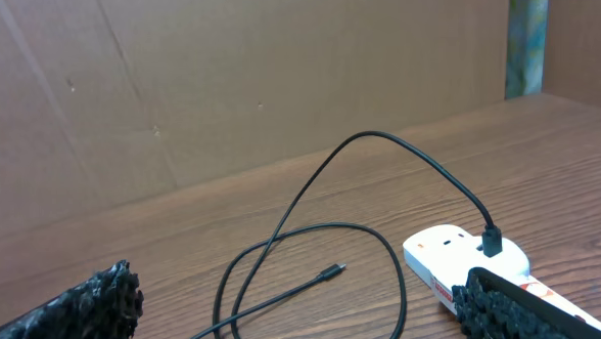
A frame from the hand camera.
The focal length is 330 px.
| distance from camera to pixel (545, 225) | 0.338 metres. |
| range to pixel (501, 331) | 0.080 metres. |
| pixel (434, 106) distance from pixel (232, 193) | 0.413 metres. |
